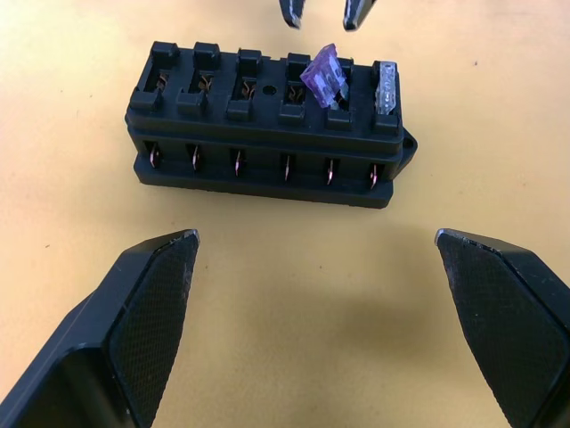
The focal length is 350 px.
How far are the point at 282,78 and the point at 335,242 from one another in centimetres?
5.9

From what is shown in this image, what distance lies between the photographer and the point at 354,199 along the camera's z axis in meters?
0.119

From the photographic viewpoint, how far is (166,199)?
127 millimetres

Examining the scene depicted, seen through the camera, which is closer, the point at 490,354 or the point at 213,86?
the point at 490,354

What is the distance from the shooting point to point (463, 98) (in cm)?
14.9

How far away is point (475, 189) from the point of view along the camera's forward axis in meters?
0.127

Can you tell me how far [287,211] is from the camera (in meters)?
0.125

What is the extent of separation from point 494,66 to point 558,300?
5.38 inches

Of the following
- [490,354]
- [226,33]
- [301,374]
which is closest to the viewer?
[490,354]

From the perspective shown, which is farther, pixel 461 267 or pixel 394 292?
pixel 394 292

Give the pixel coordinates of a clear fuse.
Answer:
(385, 85)

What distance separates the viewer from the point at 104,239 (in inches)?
4.62

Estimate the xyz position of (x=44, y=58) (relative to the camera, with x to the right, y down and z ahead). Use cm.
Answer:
(-10.9, -6.9, 15.7)

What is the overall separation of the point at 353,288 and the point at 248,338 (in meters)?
0.036

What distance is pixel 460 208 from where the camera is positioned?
0.406ft

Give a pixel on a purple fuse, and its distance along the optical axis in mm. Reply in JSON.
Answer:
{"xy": [321, 76], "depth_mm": 107}

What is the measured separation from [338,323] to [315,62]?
0.261ft

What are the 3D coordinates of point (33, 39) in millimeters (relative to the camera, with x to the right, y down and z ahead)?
(-118, -80, 163)

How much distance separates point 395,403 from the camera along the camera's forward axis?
3.72 inches
